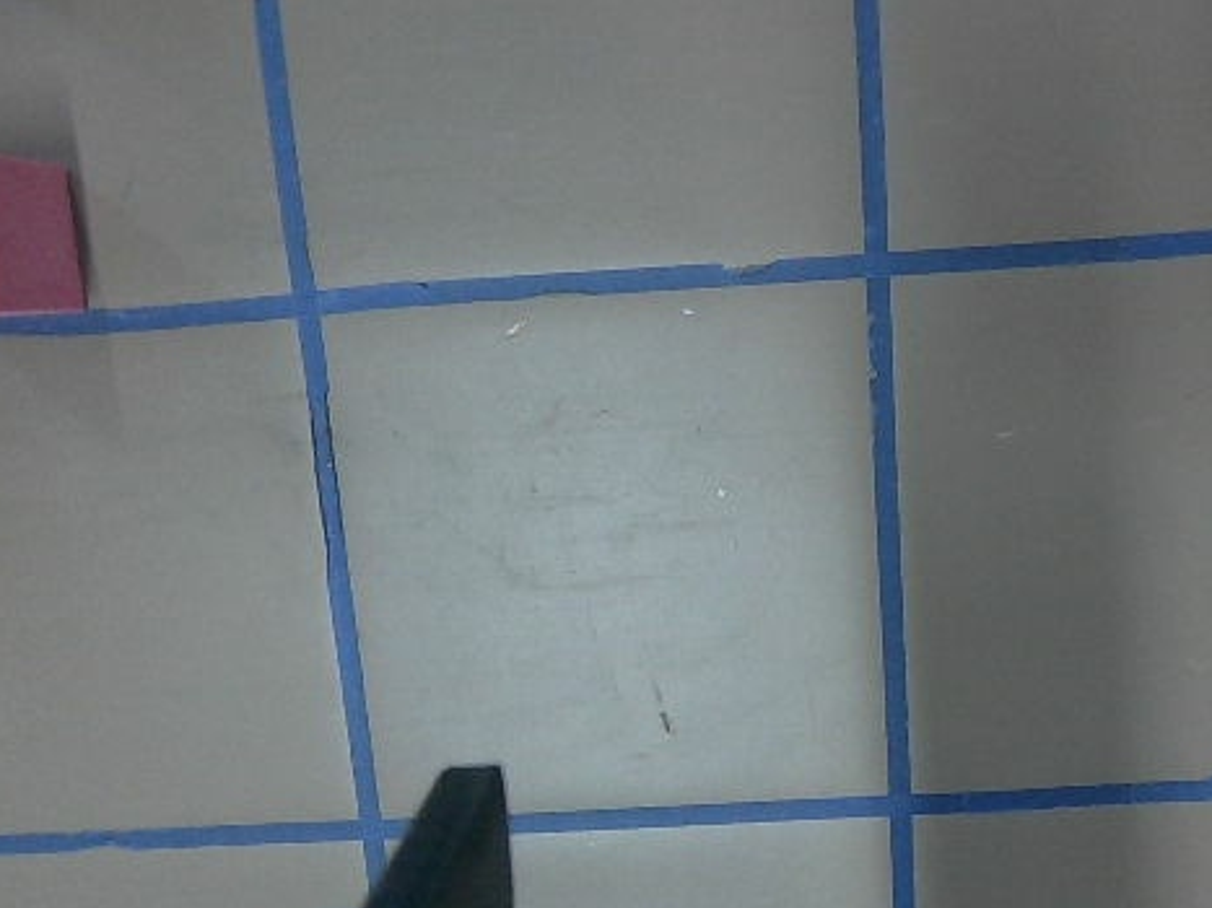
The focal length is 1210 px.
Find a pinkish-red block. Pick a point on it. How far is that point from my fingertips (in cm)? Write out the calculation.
Where the fingertips would meet: at (871, 783), depth ≈ 15.9 cm
Pinkish-red block: at (3, 234), depth ≈ 46.1 cm
Ahead = object depth - fingertip depth = 46.1 - 15.9 = 30.2 cm
Right of the fingertips ≈ -30.9 cm
Down from the fingertips ≈ -13.6 cm
Total distance = √(ahead² + right² + down²) = √(30.2² + (-30.9)² + (-13.6)²) = 45.3 cm
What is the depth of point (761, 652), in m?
0.53
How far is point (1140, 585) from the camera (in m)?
0.52
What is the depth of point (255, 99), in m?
0.49
